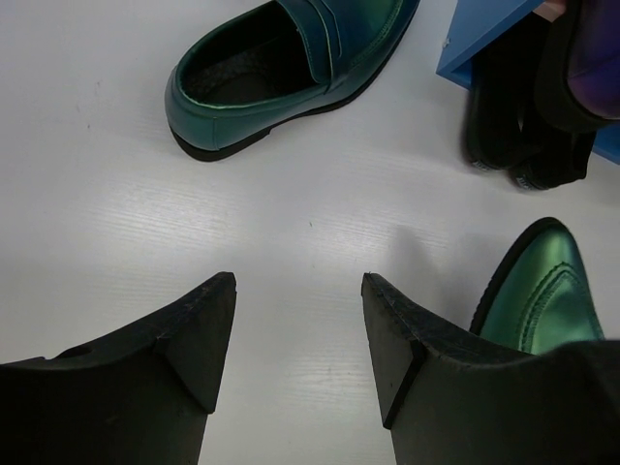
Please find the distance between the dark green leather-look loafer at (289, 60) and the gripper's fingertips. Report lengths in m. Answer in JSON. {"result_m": 0.278}
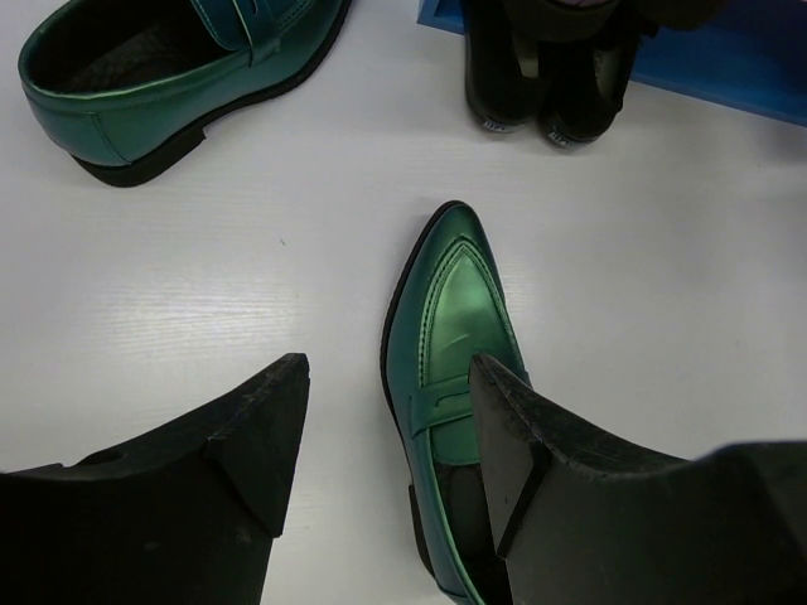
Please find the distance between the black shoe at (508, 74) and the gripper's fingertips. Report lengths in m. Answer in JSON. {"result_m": 0.305}
